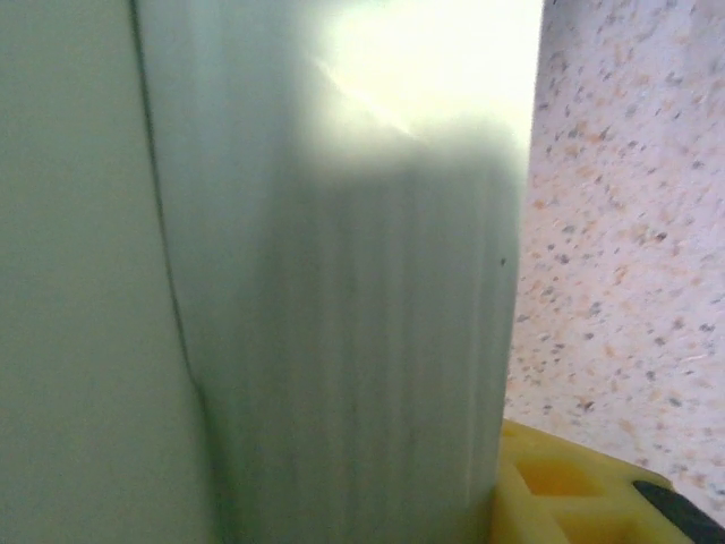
the spot at pixel [425, 431] depth estimate: 55 millimeters.
the spot at pixel [349, 342] distance to camera: 50 millimeters.
the spot at pixel [677, 300] z distance from camera: 122 millimeters.
the spot at pixel [632, 76] depth (from camera): 139 millimeters.
the spot at pixel [644, 358] camera range: 125 millimeters.
the spot at pixel [579, 373] camera range: 135 millimeters.
